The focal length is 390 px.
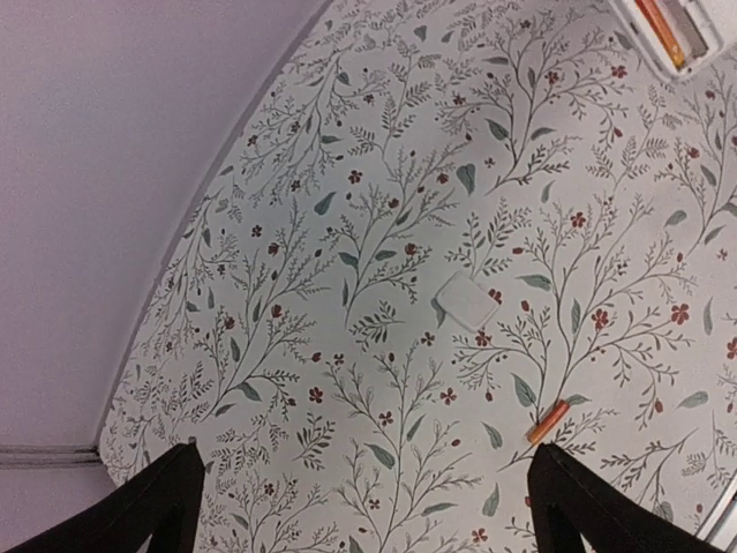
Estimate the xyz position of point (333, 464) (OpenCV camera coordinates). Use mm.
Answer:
(-34, 186, 359)

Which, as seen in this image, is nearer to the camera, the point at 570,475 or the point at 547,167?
the point at 570,475

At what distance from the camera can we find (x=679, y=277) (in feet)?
0.855

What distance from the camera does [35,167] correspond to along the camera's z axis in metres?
0.350

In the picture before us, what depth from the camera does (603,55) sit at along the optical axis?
324 mm

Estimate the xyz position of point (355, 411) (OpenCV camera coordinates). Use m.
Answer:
(-0.012, 0.130, 0.363)

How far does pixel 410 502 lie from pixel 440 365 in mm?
133

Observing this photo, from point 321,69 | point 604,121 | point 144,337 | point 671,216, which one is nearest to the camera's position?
point 671,216

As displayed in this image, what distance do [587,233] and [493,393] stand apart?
0.526ft

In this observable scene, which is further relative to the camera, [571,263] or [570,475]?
[571,263]

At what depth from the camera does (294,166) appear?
468 mm

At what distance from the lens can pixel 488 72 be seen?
1.246 ft

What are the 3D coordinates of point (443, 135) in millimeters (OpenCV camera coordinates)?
(78, -147, 388)

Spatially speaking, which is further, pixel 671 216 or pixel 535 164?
pixel 535 164

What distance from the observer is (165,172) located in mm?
504

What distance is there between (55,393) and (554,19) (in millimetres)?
889

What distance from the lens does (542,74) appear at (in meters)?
0.352

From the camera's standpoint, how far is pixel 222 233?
0.499 meters

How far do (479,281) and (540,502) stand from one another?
0.266 metres

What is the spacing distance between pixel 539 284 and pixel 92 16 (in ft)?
1.879

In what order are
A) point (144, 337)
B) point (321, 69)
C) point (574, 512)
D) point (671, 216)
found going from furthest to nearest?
1. point (144, 337)
2. point (321, 69)
3. point (671, 216)
4. point (574, 512)

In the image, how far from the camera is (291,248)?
1.442 ft

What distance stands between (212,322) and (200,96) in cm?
32.0
